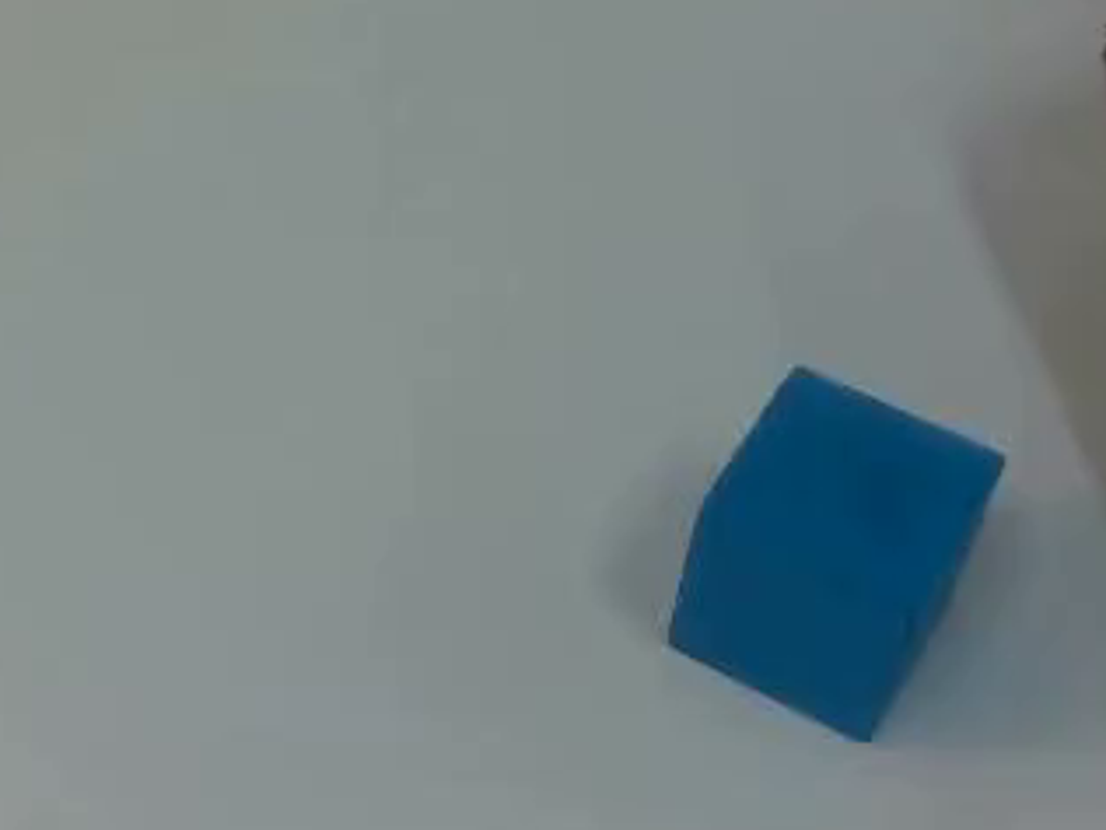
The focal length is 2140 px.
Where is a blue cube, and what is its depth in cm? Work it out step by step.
Pixel: (838, 527)
Opposite edges: (757, 687), (895, 412)
Size in pixels = sqrt((895 - 757)^2 + (687 - 412)^2) = 308 px
True size: about 6.6 cm
Distance from the camera = focal length * true size / size in pixels = 2140 * 6.6 / 308 = 45.9 cm
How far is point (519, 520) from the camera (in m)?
0.501
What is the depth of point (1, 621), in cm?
47.7
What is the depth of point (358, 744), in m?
0.459
